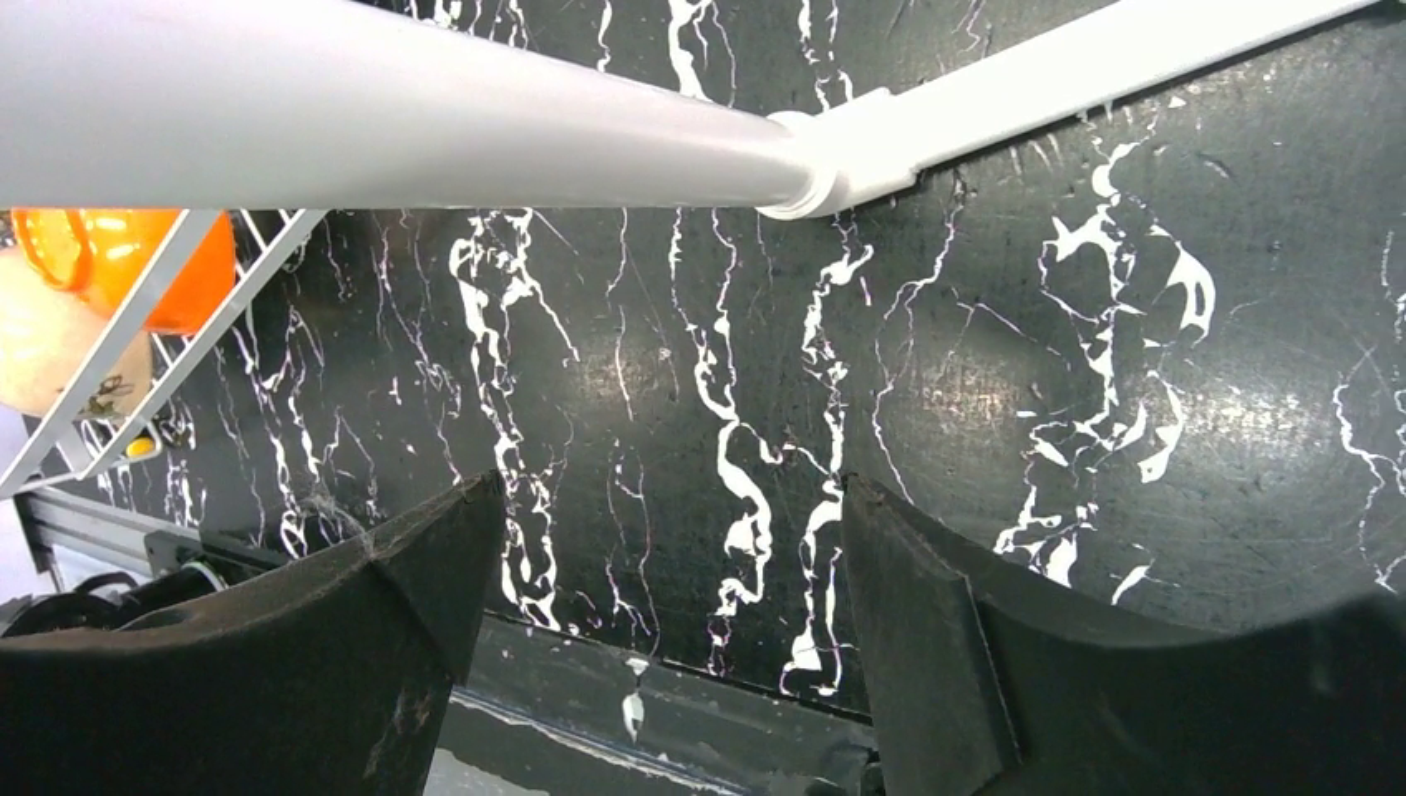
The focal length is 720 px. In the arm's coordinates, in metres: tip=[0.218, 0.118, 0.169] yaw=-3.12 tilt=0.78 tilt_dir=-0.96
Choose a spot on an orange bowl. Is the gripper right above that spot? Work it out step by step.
Orange bowl: at (90, 247)
Spot straight below the gripper: (870, 361)
Offset right in the image ≈ -0.353 m
Offset up in the image ≈ 0.042 m
Image right, in the arm's axes = (cos(yaw), sin(yaw)) = (cos(-3.12), sin(-3.12)) = (-1.000, -0.022)
Image up, in the arm's axes = (-sin(yaw), cos(yaw)) = (0.022, -1.000)
Move = offset right × image right + offset up × image up = -0.353 × (-1.000, -0.022) + 0.042 × (0.022, -1.000) = (0.354, -0.034) m
New position = tip + move = (0.218, 0.118) + (0.354, -0.034) = (0.572, 0.084) m
Distance to move = √(0.354² + (-0.034)²) = 0.356 m
Lined up (within 0.02 m)? 0.356 ≥ 0.02, so no
